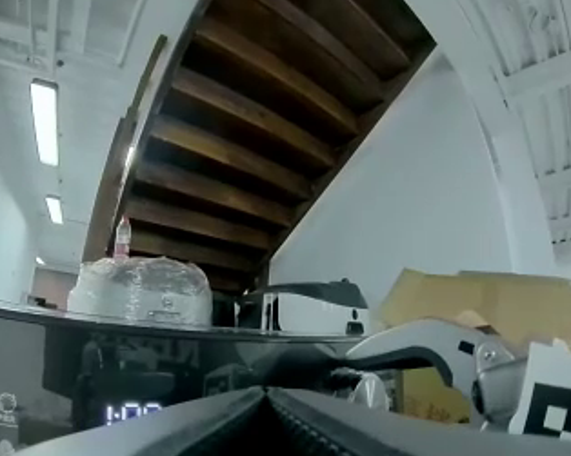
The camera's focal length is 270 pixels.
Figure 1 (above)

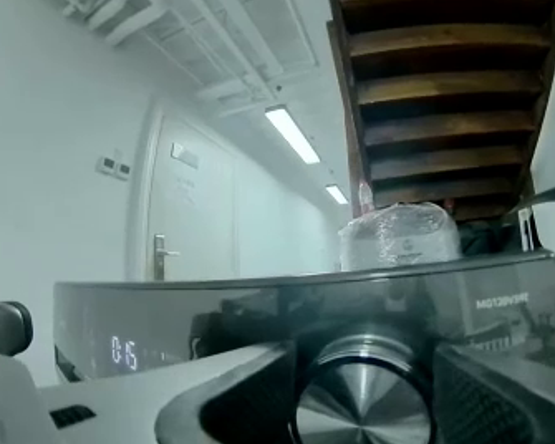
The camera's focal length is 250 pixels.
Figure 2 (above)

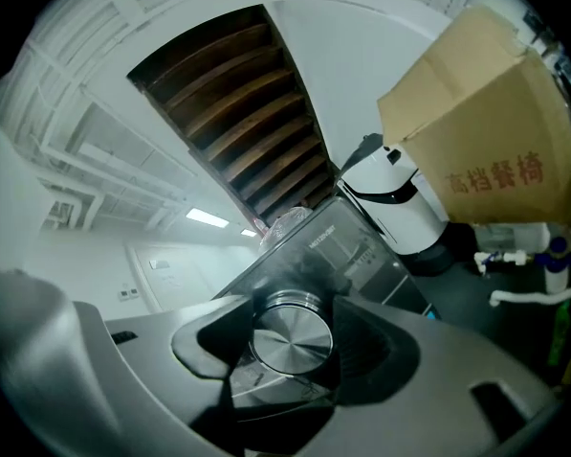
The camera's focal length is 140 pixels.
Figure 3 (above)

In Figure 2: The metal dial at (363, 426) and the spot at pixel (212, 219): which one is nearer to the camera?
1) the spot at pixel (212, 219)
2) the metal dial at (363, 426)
2
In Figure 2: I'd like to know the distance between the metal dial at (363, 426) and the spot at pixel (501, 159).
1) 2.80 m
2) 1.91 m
2
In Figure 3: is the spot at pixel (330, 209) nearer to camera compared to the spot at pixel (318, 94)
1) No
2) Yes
2
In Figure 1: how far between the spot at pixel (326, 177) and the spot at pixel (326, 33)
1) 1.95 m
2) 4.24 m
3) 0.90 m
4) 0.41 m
3
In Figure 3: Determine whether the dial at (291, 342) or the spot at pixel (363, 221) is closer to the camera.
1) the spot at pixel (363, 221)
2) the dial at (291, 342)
2
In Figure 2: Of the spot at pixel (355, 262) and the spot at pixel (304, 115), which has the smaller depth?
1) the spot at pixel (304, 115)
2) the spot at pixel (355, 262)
2
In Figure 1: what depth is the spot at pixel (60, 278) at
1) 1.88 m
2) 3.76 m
2
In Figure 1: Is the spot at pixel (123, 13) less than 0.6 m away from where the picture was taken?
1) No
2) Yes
1
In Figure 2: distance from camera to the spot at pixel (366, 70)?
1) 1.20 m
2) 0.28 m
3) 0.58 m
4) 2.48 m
1
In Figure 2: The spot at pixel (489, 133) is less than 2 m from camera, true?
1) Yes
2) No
1
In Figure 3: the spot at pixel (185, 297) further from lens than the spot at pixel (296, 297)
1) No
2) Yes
2
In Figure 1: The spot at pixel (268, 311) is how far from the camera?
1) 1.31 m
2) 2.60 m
1
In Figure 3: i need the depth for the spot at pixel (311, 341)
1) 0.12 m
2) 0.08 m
2
